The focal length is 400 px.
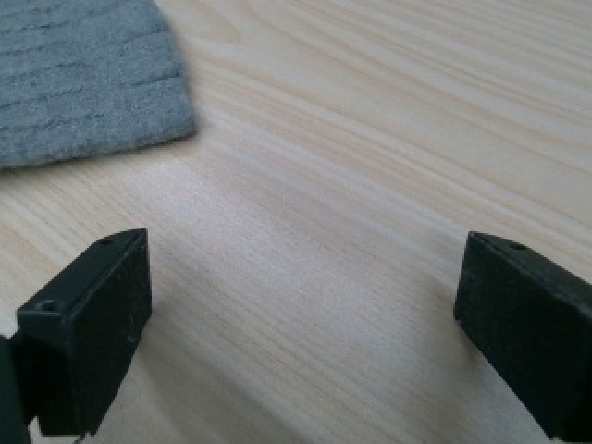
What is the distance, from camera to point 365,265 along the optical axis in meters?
0.112

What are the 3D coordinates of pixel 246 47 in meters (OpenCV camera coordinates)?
(-0.019, -0.067, 0.152)

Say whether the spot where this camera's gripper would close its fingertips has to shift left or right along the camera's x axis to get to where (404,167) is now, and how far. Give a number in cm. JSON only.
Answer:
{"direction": "right", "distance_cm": 3.4}

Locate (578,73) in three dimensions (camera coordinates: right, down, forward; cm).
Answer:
(10.3, -5.5, 15.5)

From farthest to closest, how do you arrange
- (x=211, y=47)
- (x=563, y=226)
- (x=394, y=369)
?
1. (x=211, y=47)
2. (x=563, y=226)
3. (x=394, y=369)

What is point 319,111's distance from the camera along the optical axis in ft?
0.454

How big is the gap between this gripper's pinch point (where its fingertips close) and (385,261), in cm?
2.5

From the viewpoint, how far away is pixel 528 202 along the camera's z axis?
126 millimetres

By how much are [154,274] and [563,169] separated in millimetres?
129

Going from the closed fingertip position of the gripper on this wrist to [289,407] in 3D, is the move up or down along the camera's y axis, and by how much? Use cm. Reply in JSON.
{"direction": "down", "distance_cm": 3.5}

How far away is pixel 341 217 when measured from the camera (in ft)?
0.391

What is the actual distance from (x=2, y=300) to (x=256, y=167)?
0.079 m

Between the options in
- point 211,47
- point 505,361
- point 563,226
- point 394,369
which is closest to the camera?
point 505,361

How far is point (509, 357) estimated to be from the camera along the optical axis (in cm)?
7.6

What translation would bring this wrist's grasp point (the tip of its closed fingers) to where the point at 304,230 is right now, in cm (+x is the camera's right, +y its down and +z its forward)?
(0.3, -0.6, 0.3)

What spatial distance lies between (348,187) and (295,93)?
0.042 m

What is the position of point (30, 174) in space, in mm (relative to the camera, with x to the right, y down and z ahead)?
(-83, -15, 118)

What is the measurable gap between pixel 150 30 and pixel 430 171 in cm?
11.1

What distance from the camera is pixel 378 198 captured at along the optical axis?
0.123 metres

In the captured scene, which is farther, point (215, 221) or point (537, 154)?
point (537, 154)

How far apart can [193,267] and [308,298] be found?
32 mm

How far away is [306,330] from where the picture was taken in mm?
102

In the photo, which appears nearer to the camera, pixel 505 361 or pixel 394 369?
pixel 505 361

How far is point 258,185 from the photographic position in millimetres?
122

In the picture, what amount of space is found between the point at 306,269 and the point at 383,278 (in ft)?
0.069

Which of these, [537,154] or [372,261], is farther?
[537,154]

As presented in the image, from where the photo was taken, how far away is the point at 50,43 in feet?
0.440
